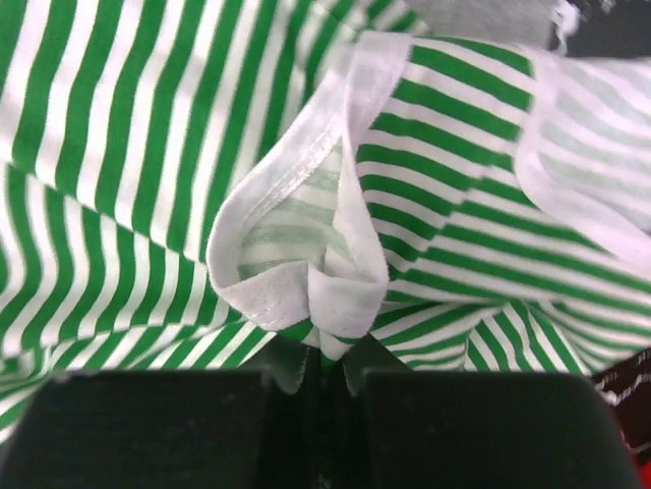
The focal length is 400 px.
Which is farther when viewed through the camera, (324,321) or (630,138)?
(630,138)

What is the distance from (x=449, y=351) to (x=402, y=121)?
99 mm

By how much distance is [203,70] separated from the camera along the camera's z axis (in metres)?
0.11

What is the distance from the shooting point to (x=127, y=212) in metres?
0.13

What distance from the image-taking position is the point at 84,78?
0.378 feet

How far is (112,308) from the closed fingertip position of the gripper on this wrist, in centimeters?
8.0

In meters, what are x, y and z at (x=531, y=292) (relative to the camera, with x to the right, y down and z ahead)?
(0.074, 0.016, 0.145)

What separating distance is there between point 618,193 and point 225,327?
146 millimetres

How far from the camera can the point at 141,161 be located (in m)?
0.12

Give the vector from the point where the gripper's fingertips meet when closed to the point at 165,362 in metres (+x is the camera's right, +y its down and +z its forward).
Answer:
(-0.062, 0.024, 0.004)

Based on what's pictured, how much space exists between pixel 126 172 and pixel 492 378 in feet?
0.40

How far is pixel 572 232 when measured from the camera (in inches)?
5.20

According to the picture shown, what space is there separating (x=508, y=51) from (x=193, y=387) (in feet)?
0.41

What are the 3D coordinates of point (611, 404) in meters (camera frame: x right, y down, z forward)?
(0.155, 0.086, 0.217)

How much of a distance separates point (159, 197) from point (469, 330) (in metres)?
0.13

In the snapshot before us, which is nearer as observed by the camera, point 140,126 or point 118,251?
point 140,126

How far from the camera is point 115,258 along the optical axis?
0.14 m

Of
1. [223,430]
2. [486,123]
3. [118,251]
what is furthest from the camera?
[118,251]

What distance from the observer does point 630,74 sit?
132mm

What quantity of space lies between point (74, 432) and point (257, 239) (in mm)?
77

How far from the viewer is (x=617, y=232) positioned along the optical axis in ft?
0.44

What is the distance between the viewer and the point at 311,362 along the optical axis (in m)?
0.08

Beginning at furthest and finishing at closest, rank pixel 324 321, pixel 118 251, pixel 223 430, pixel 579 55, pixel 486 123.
pixel 579 55, pixel 118 251, pixel 486 123, pixel 324 321, pixel 223 430

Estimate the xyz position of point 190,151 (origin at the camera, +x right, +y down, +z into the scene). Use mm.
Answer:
(-41, -29, 119)

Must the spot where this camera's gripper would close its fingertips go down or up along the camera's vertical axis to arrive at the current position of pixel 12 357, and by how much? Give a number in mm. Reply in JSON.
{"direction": "down", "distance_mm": 23}

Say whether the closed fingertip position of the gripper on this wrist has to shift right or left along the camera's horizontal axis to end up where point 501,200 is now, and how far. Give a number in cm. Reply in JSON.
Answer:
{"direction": "right", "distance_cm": 5.7}
